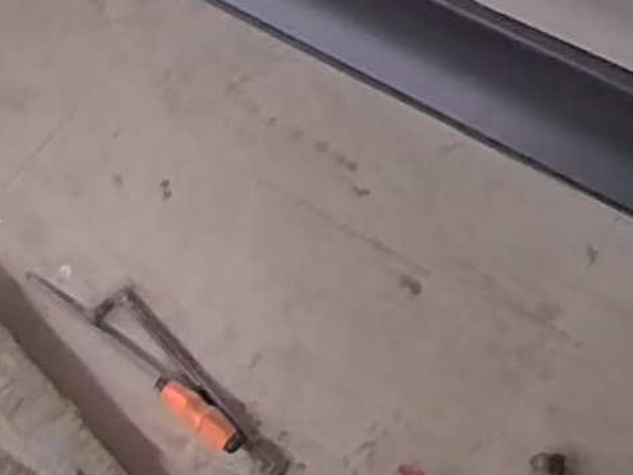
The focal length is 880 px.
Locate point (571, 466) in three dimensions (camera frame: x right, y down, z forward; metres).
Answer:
(0.240, 0.219, 0.891)

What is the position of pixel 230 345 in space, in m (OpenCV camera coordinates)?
(-0.090, 0.114, 0.928)

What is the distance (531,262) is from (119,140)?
1.604ft

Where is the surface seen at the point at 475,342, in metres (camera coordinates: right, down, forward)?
(0.164, 0.111, 0.965)

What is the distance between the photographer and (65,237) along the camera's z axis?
37.18 inches

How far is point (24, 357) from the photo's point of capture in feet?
2.793

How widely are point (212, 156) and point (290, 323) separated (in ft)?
0.741

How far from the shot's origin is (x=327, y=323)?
3.130ft

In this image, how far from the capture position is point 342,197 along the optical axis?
1035 mm

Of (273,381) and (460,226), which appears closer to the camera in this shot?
(273,381)

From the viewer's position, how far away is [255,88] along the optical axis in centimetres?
109.3

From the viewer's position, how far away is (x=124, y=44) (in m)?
1.080

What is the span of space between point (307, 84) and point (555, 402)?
0.475 meters

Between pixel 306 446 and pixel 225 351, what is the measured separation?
12.7 cm

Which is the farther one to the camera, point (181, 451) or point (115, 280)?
point (115, 280)

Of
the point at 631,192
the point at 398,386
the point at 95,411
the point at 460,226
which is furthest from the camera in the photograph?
the point at 460,226

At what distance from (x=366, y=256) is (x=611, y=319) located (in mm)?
264

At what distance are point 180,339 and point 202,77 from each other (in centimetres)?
33.7

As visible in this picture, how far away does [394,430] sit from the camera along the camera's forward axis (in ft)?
2.980

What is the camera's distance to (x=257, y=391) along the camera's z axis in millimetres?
901

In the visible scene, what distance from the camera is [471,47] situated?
77.4 cm

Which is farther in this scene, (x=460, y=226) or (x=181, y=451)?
(x=460, y=226)

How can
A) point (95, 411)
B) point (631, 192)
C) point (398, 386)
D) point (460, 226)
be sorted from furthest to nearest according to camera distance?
1. point (460, 226)
2. point (398, 386)
3. point (95, 411)
4. point (631, 192)
